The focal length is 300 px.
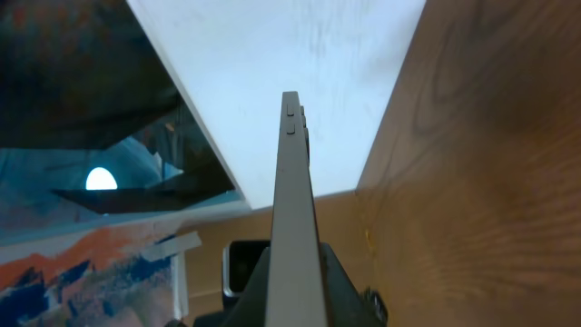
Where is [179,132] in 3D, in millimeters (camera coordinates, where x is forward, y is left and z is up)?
(750, 277, 76)

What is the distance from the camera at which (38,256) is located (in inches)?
36.39

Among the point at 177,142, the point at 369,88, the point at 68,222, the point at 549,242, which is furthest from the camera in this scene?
the point at 68,222

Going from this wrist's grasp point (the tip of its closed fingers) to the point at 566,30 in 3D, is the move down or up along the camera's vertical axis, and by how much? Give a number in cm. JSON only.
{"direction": "up", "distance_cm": 13.3}

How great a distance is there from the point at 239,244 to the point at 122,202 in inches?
33.07

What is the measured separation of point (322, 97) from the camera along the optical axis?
0.521 meters

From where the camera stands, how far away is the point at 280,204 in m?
0.088

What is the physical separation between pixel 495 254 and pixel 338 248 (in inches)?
23.28

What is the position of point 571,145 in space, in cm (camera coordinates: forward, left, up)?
(23.0, -22.4, 1.3)

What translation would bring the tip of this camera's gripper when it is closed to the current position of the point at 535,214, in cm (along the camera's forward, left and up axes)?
(18.2, -23.4, -1.5)

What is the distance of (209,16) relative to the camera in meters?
0.354

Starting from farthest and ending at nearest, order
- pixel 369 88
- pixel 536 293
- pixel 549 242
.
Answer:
1. pixel 369 88
2. pixel 536 293
3. pixel 549 242

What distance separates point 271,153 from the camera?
67.4 centimetres

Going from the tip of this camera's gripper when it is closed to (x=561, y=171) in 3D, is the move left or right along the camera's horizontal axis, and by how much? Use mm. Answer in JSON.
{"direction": "right", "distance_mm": 227}

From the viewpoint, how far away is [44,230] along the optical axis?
3.181 ft

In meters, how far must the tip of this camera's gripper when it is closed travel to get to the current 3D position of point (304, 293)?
0.033

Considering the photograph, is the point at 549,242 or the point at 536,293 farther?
the point at 536,293

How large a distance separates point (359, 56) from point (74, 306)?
101.5cm

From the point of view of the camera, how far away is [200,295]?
87.0 centimetres

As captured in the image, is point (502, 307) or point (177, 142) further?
point (177, 142)

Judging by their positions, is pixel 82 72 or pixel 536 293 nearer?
pixel 536 293

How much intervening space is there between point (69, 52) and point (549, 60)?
151.7 cm

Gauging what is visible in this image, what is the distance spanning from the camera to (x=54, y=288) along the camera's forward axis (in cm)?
87.6

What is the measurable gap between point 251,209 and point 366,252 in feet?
1.274

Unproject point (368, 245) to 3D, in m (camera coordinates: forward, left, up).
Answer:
(0.905, -0.247, -0.257)

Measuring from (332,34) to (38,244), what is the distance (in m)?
1.112

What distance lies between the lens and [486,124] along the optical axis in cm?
31.8
